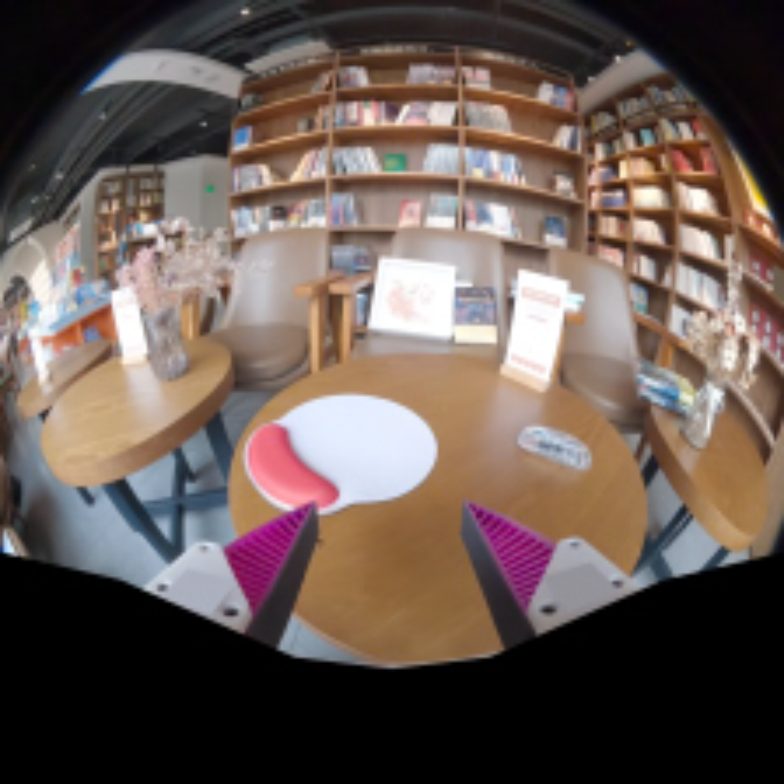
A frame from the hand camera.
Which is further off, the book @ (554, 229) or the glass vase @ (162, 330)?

the book

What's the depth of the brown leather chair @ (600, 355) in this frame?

approx. 1062 mm

